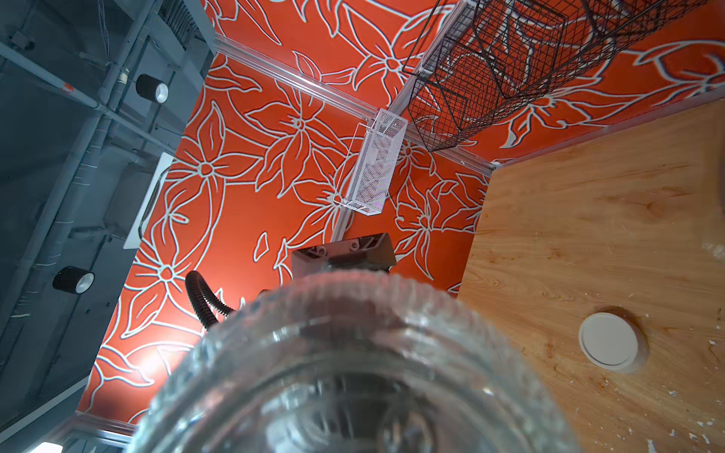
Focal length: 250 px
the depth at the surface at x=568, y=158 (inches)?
~23.2 in
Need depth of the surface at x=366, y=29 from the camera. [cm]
~53.0 cm
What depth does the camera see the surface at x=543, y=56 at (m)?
~0.450 m
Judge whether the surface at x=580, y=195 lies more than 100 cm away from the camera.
no
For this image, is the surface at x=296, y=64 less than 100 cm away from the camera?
yes
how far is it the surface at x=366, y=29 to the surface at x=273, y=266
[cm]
~61.5 cm
